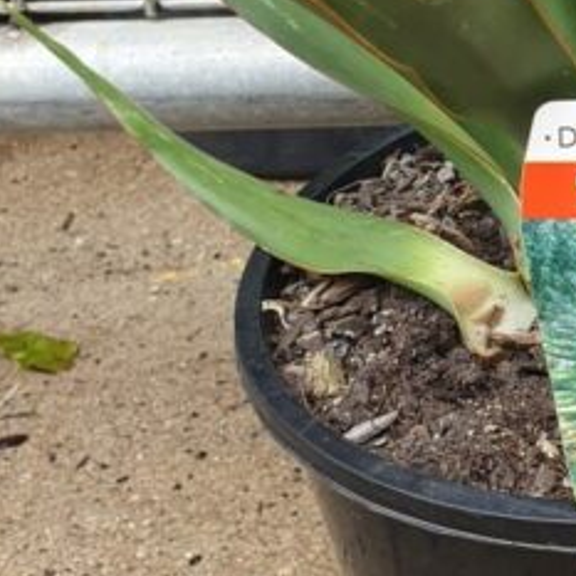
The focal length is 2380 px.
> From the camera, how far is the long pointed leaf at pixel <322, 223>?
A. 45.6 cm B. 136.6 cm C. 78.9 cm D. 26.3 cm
C
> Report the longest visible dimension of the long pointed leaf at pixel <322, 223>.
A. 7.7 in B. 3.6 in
A
